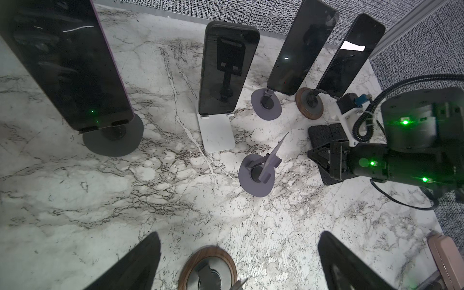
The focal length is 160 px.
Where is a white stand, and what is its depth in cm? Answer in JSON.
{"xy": [215, 124], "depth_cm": 33.5}
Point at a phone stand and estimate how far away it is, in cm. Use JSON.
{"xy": [115, 141], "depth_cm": 27.1}
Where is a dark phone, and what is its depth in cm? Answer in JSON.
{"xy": [366, 31], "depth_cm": 33.0}
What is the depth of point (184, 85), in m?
0.345
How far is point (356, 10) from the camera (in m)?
0.524
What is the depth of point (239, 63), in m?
0.233
